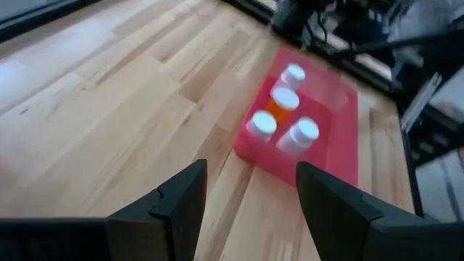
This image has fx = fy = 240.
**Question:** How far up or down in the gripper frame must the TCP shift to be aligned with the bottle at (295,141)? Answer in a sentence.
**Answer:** The gripper's vertical error to the bottle at (295,141), expressed in its own frame, is 3.1 in down.

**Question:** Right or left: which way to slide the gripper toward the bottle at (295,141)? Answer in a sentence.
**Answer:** Measured against the claw, the bottle at (295,141) lies right.

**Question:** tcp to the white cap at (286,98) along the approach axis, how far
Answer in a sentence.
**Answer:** The forward offset of the white cap at (286,98) from the gripper's fingertips along the approach axis is 11.1 in.

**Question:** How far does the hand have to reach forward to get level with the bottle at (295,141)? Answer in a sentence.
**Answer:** Measured along the approach axis, the fingertips are short of the bottle at (295,141) by 9.2 in.

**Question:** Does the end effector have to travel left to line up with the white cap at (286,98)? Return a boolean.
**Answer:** false

